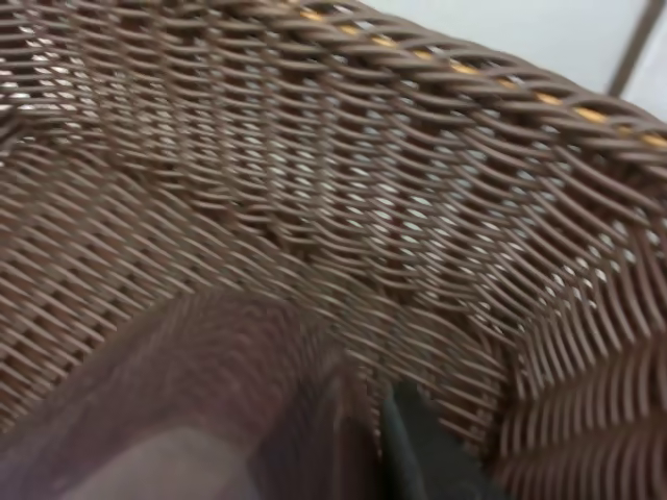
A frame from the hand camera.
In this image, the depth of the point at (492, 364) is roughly 239 mm.
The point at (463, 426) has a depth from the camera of 230 mm.
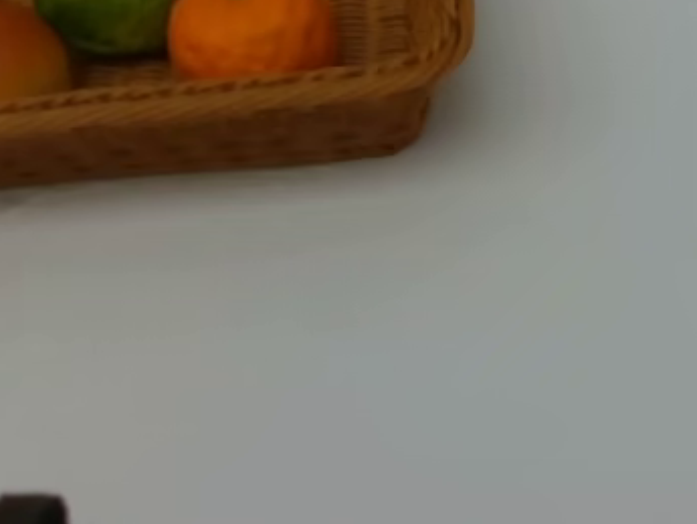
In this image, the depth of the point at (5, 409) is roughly 492 mm.
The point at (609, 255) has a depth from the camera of 495 mm.
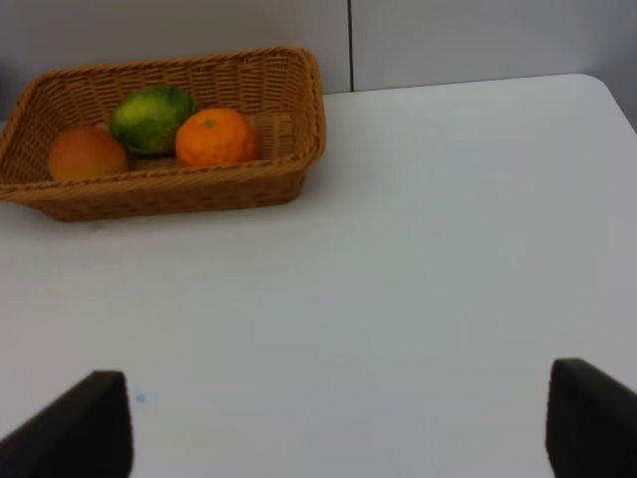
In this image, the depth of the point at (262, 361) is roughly 443 mm.
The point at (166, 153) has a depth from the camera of 587 mm.
